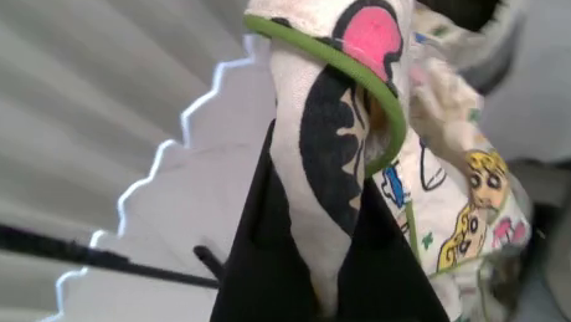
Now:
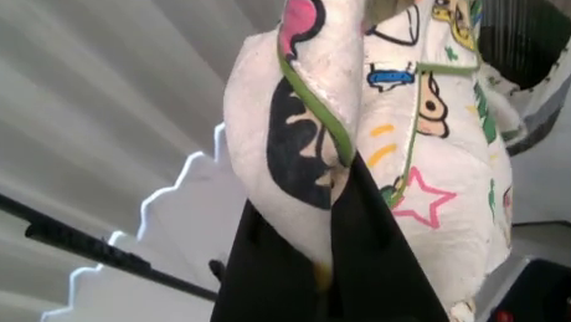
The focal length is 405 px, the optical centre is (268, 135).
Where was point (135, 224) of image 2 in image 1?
[114, 222]
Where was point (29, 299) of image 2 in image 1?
[16, 312]
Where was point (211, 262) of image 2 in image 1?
[196, 249]
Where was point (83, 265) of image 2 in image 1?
[68, 270]
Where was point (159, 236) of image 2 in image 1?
[141, 231]
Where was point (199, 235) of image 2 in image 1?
[180, 223]
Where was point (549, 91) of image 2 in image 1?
[500, 33]
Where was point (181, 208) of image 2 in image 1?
[159, 199]
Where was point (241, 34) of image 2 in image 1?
[194, 14]
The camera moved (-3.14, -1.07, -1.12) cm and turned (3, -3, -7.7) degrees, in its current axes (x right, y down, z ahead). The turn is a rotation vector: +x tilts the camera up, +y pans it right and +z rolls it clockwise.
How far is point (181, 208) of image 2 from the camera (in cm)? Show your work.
Same point in image 1: (159, 199)
Lens distortion: small
Without the rotation = (159, 199) rotated by (-3, 3, 7.7) degrees = (172, 206)
Parallax in x = 172 - 181 = -9 px, too small to triangulate
Estimated depth ~ 151.8 cm
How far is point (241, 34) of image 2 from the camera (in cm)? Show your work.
Same point in image 1: (194, 14)
Lens distortion: small
Without the rotation = (194, 14) rotated by (-3, 3, 7.7) degrees = (232, 30)
Parallax in x = 232 - 241 = -9 px, too small to triangulate
Estimated depth ~ 141.1 cm
